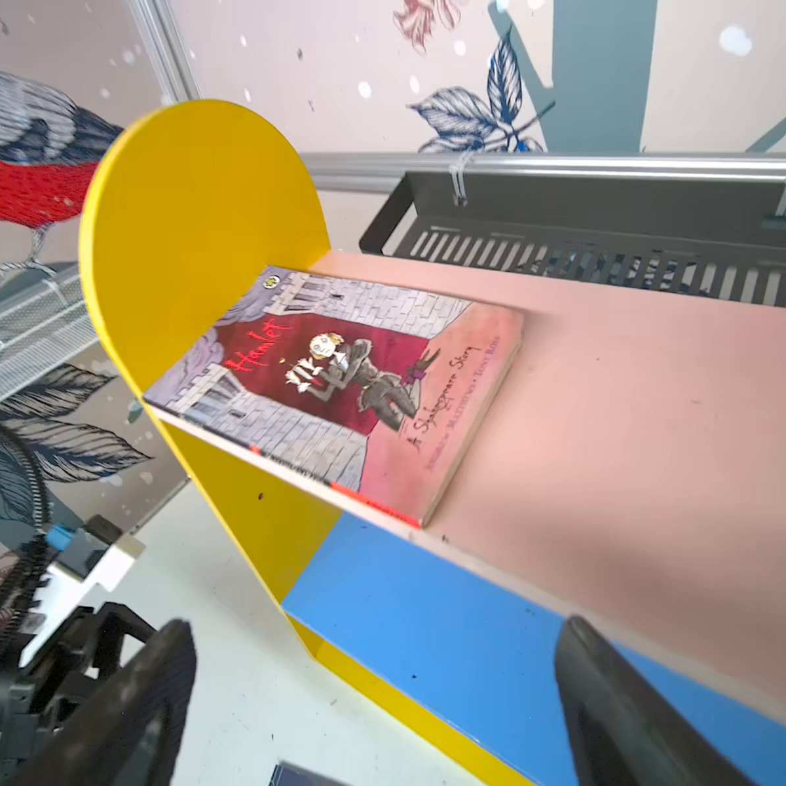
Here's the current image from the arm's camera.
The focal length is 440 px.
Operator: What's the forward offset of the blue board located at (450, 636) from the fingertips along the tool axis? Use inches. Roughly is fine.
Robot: About 8 inches.
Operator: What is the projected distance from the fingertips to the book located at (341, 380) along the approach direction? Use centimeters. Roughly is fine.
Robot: About 16 centimeters.
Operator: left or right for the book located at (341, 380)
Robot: Left.
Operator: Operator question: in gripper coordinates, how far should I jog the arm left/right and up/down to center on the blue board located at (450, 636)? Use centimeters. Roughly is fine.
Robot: Right by 7 centimeters, then down by 28 centimeters.
